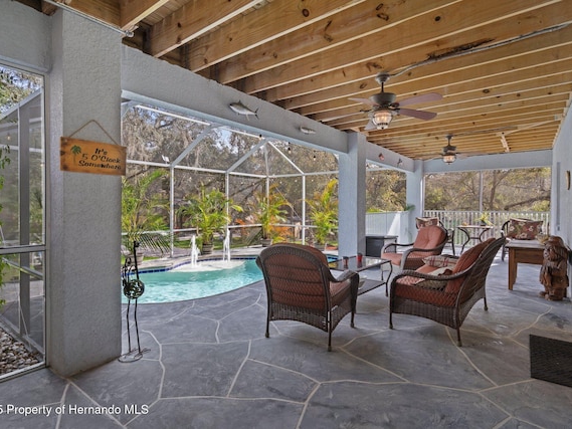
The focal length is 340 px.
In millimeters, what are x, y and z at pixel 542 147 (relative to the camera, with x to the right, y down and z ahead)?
(6554, -1721, 8674)

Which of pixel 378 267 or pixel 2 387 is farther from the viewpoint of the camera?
pixel 378 267

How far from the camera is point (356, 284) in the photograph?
350cm

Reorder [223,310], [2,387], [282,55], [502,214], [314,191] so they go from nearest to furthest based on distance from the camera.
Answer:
[2,387] < [282,55] < [223,310] < [502,214] < [314,191]

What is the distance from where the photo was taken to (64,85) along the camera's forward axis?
8.26ft

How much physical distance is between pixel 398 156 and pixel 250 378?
830 centimetres

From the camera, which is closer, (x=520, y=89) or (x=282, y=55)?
(x=282, y=55)

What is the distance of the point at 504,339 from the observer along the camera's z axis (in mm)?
3246

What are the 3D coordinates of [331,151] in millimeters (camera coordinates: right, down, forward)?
(869, -1215, 6531)

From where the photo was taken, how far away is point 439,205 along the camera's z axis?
51.9ft

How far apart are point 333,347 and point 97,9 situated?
133 inches

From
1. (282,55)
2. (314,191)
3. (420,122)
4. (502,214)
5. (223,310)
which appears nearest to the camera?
(282,55)

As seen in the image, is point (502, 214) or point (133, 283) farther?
point (502, 214)

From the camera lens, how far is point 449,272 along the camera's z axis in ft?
11.2

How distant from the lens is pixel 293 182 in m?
11.6

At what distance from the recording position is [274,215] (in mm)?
10470

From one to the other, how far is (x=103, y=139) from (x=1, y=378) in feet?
6.38

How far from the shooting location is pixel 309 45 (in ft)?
10.8

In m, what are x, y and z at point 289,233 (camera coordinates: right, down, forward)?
(0.10, 0.61, 10.81)

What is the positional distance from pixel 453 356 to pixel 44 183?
144 inches

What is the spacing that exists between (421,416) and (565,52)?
3736 mm

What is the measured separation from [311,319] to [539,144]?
27.3 feet

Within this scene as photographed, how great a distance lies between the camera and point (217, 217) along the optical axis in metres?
9.12
